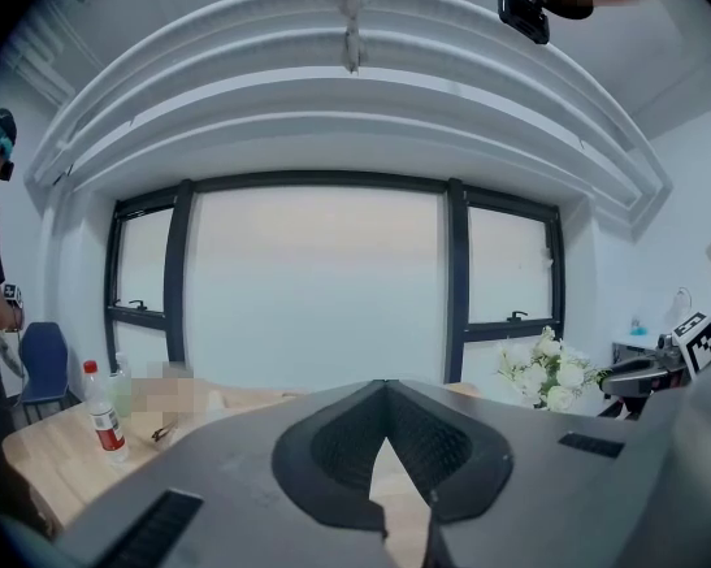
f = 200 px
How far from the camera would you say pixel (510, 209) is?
97.8 cm
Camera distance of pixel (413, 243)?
104.1 cm
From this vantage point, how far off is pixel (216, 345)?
101.4 cm
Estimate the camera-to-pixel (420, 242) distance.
104.2 cm
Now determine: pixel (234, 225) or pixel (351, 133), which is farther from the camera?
pixel (234, 225)
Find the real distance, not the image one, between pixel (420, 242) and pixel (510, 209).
65.7 cm
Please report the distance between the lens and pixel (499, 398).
97.3 cm
